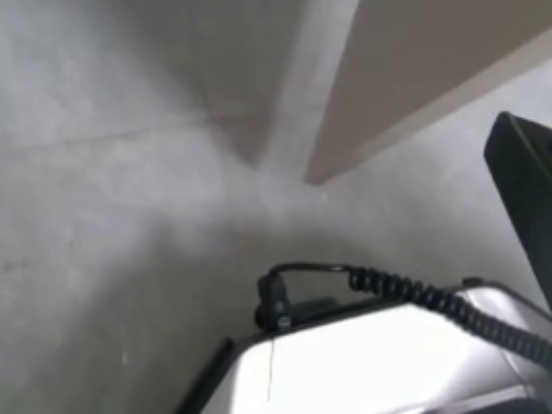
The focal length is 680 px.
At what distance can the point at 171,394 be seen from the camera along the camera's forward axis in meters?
0.75

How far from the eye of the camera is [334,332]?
0.56m

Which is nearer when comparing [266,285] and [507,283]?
[266,285]

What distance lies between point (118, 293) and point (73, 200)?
119 mm

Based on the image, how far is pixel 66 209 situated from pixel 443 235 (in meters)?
0.46

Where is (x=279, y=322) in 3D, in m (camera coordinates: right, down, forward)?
(0.000, 0.096, 0.575)

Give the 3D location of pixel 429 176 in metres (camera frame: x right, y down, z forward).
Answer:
(0.187, -0.041, 0.869)

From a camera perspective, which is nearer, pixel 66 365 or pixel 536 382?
pixel 536 382

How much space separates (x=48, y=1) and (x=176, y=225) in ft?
1.04

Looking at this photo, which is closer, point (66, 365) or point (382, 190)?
point (66, 365)

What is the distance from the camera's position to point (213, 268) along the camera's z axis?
0.79 m

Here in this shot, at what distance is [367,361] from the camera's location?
1.845 feet

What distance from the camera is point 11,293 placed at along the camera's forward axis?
0.73 meters

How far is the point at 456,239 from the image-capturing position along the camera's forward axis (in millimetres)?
865

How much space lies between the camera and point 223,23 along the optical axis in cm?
83.5

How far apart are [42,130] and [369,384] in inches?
18.32

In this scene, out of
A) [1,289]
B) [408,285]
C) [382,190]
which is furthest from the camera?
[382,190]

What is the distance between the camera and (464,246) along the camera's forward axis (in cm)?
86.7

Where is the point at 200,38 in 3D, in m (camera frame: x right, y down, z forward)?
(-0.097, -0.213, 0.826)

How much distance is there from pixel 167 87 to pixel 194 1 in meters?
0.12

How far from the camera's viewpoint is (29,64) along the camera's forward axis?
2.511 feet

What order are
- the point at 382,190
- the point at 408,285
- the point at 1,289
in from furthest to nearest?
the point at 382,190 → the point at 1,289 → the point at 408,285

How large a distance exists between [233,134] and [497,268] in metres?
0.37
